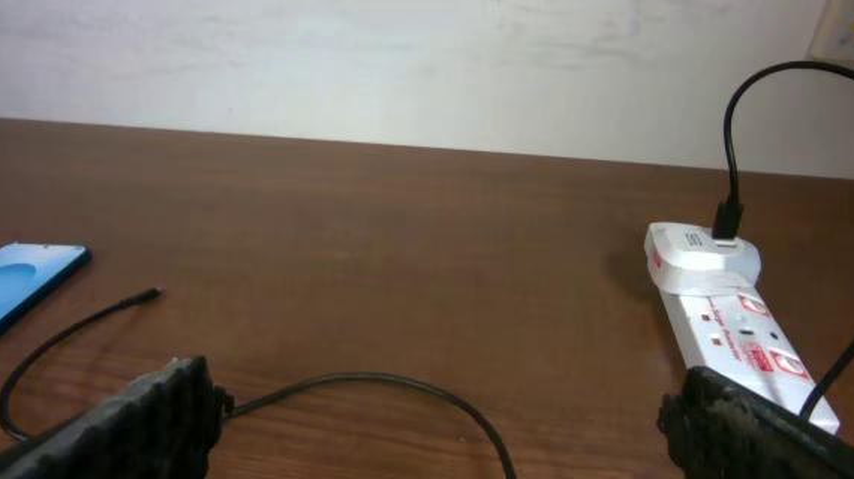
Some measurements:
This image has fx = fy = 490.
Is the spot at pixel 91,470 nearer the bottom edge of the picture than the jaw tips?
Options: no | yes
yes
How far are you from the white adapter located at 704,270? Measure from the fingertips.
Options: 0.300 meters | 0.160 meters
0.300 meters
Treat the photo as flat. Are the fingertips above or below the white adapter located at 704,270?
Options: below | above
below
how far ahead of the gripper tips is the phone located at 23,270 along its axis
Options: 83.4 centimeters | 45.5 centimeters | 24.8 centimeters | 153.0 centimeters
24.8 centimeters
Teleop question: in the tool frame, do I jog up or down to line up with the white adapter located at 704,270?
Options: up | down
down
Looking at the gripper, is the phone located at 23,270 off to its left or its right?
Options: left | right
left
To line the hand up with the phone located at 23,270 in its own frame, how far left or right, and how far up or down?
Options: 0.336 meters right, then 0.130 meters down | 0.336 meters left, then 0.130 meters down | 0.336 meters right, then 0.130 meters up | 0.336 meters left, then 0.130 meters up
0.336 meters left, then 0.130 meters down
